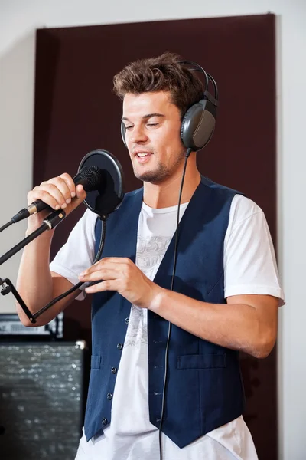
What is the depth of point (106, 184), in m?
2.581
